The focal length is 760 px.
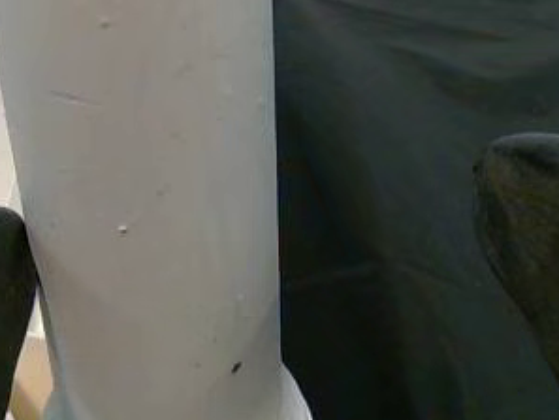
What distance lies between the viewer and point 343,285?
25.1 cm

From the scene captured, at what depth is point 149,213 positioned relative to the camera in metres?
0.09

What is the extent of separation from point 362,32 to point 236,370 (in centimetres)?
37.9

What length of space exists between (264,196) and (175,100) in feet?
0.07

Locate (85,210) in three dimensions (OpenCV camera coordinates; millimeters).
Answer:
(-23, 0, 88)

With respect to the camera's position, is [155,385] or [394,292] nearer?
[155,385]

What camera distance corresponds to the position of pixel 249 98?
3.45 inches

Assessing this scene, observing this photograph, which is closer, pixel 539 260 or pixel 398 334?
pixel 539 260

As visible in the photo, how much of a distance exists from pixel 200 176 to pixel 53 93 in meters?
0.02

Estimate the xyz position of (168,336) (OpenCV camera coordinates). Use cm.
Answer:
(-1.4, 1.5, 9.5)

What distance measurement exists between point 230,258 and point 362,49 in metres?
0.35

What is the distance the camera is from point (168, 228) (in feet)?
0.29

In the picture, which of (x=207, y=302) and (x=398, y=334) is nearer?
(x=207, y=302)

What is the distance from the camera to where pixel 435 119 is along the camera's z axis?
36.1cm

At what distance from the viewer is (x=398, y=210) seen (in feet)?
0.95

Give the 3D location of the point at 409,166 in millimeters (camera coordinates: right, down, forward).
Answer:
(53, -18, 318)

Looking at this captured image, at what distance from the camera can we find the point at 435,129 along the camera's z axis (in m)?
0.35

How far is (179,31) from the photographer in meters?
0.08

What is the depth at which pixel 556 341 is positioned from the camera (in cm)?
8.7
